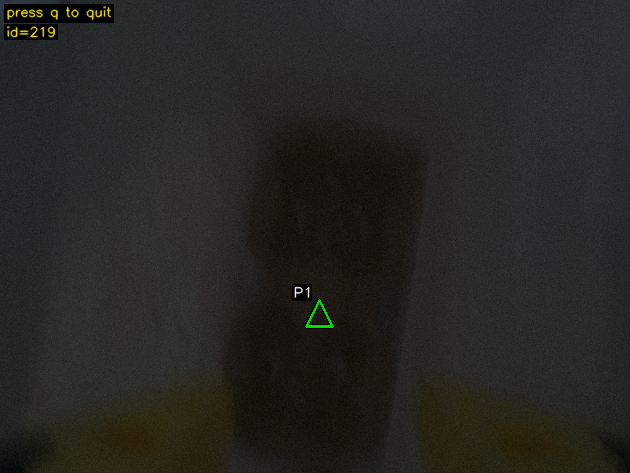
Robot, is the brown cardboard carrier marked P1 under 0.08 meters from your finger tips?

Nope.

